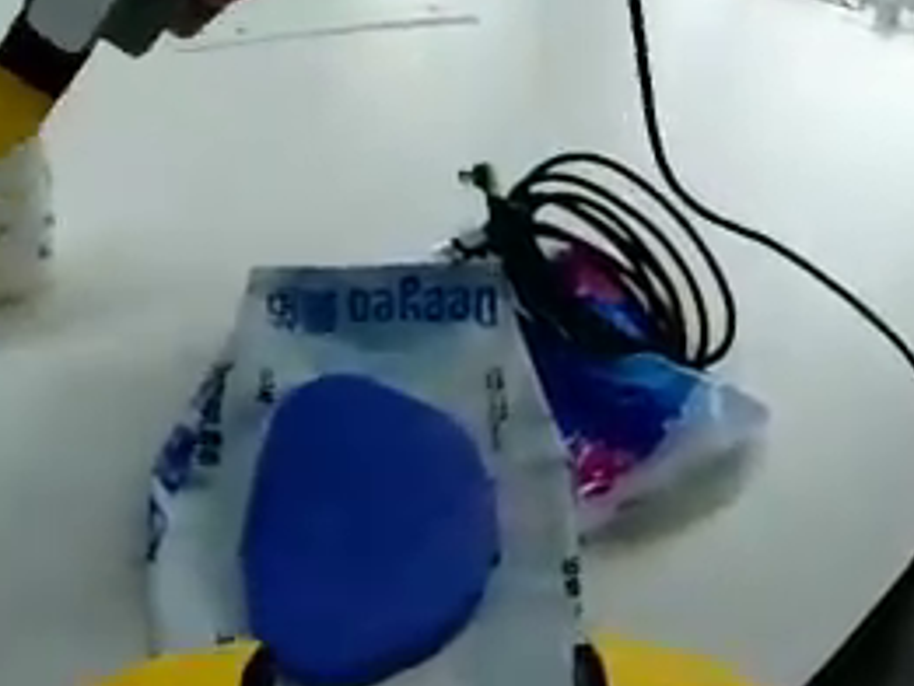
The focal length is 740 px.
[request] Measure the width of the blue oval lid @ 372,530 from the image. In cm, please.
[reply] Approximately 7.5 cm.
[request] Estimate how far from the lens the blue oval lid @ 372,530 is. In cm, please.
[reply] Approximately 21.0 cm.
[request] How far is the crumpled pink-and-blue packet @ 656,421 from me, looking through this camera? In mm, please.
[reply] Approximately 235 mm.
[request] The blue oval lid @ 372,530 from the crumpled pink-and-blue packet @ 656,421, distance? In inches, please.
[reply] Approximately 3.9 in.
